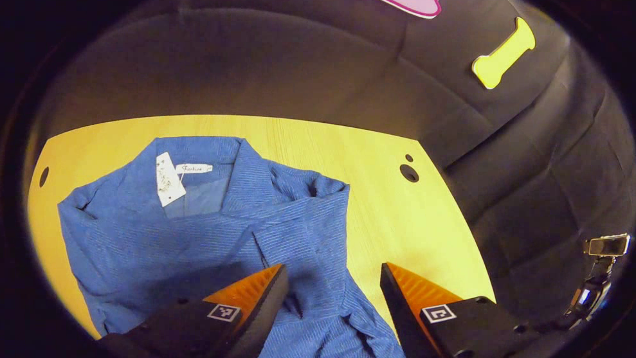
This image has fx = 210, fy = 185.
### Please estimate how far the sleeve @ (307,190) lies from the blue striped shirt @ (191,243).
177 millimetres

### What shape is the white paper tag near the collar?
Roughly rectangular

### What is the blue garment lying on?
A wooden table

### Say whether the spot at (297,310) sits closer to the lens than the spot at (400,105) does. Yes or no?
Yes

### Report the depth value at the spot at (335,309).
182 millimetres

### For this photo, is the blue striped shirt @ (191,243) or the sleeve @ (307,190) closer to the camera?
The blue striped shirt

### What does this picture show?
A blue ribbed garment with a white tag lies on a light wooden table in front of two black and orange gripper fingers, with dark cloth behind.

